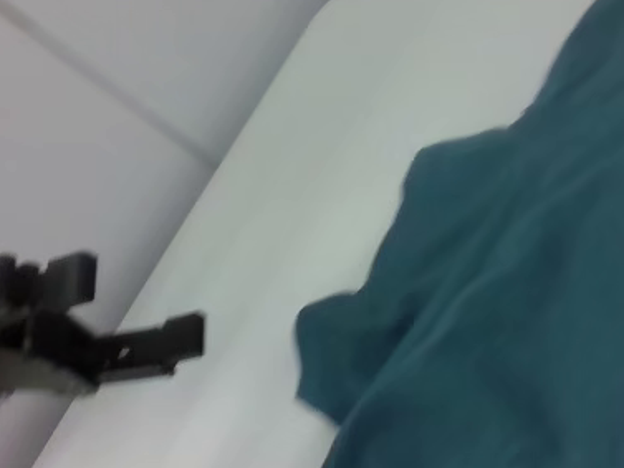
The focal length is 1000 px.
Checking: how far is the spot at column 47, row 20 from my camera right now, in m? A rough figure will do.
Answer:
0.77 m
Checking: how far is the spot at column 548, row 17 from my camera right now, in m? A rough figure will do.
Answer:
0.57 m
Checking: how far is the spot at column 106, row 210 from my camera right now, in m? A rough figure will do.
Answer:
0.81 m
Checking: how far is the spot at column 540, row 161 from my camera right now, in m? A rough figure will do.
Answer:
0.48 m
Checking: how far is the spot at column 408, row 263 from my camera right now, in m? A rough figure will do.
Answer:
0.53 m
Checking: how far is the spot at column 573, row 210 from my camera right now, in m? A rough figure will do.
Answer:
0.45 m
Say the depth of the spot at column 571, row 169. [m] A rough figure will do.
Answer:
0.47 m
